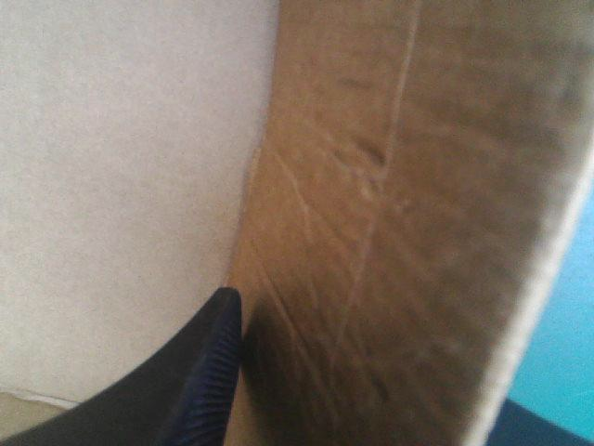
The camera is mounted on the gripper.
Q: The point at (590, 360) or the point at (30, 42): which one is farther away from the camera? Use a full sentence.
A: Comparing the point at (590, 360) with the point at (30, 42), the object at greater depth is the point at (590, 360).
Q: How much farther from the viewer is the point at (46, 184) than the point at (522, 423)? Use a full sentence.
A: The point at (46, 184) is more remote from the camera than the point at (522, 423) by 8.0 centimetres.
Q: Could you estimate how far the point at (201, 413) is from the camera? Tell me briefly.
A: The depth of the point at (201, 413) is 7.8 centimetres.
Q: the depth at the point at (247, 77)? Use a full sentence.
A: Measured from the camera, the point at (247, 77) is 13.7 centimetres away.
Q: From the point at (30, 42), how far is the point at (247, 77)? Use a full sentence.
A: The distance separating the point at (30, 42) and the point at (247, 77) is roughly 6.3 centimetres.
